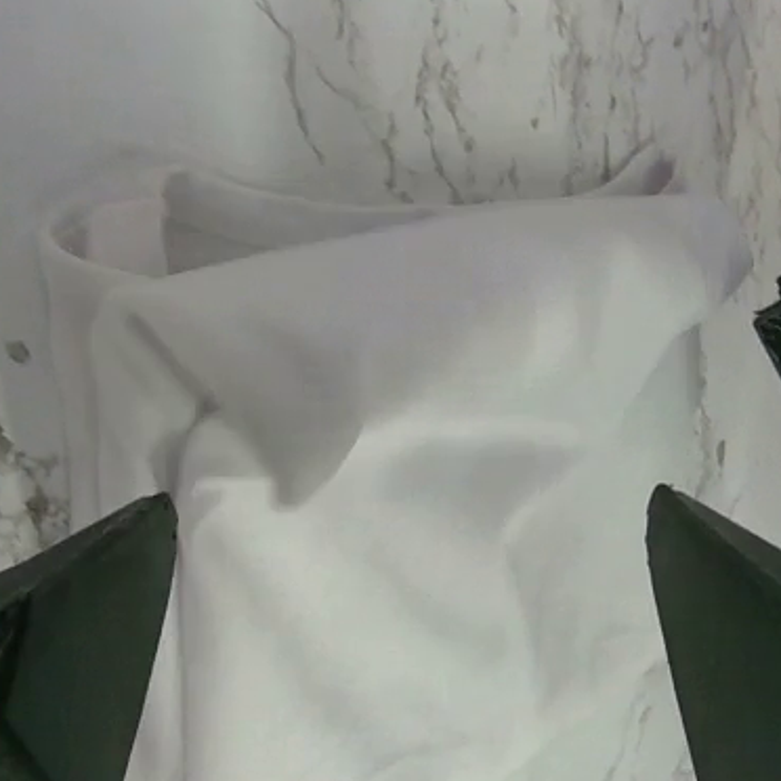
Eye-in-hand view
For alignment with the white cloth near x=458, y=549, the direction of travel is right.
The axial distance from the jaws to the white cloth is 2.9 centimetres.
